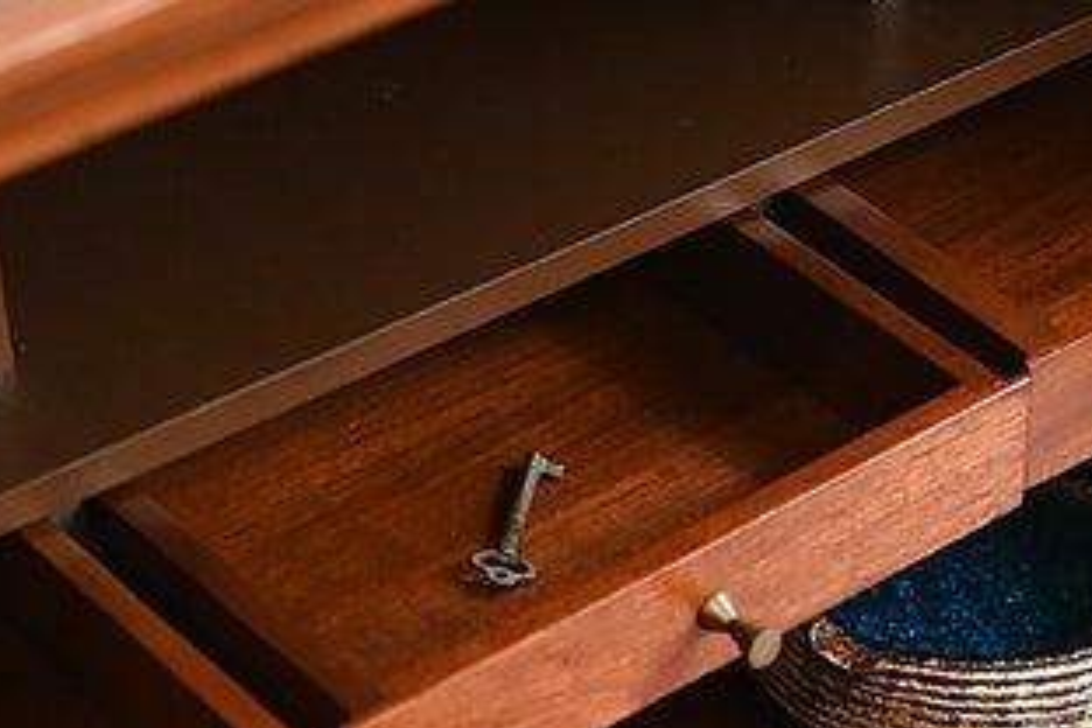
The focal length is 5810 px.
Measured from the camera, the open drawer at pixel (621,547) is two hundred six centimetres away.
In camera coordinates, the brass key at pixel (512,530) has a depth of two hundred five centimetres.
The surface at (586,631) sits two hundred centimetres from the camera.
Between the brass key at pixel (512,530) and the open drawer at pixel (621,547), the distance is four centimetres.
